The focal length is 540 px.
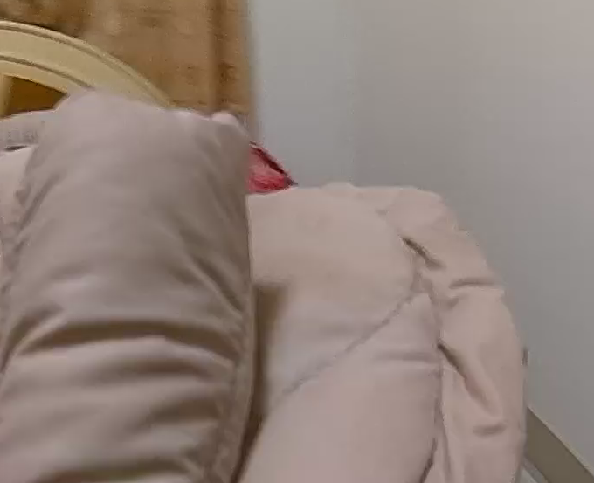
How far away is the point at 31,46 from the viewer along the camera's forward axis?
1514 mm

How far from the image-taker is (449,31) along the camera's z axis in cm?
142.5

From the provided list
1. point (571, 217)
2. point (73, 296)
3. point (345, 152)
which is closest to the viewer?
point (73, 296)

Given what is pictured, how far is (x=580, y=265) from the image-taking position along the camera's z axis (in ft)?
3.628

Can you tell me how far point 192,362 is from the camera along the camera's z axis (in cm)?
7.3

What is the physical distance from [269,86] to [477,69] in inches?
31.63

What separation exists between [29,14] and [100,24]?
0.792 ft

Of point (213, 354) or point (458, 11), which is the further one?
point (458, 11)

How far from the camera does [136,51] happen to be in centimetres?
168.4

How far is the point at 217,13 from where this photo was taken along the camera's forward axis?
1.723m

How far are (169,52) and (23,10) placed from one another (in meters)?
0.513

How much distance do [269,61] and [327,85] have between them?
0.768 feet

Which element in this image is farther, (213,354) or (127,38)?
(127,38)

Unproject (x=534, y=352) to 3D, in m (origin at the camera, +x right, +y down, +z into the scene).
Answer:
(0.619, 0.245, 1.264)

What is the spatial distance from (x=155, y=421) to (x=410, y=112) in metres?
1.718

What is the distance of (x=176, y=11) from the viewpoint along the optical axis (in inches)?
66.06

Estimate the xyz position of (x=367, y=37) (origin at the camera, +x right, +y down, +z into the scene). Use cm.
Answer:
(28.1, -73.6, 183.2)

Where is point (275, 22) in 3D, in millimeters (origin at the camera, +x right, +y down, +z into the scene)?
(-38, -796, 1838)

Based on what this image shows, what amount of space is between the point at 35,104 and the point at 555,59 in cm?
150.2

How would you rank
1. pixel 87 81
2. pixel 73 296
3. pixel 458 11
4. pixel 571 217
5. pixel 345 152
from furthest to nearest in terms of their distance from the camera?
pixel 345 152 > pixel 87 81 > pixel 458 11 > pixel 571 217 > pixel 73 296

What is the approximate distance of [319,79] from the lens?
195.1cm

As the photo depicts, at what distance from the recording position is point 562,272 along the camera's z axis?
116.0 cm

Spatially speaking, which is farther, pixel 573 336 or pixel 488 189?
pixel 488 189
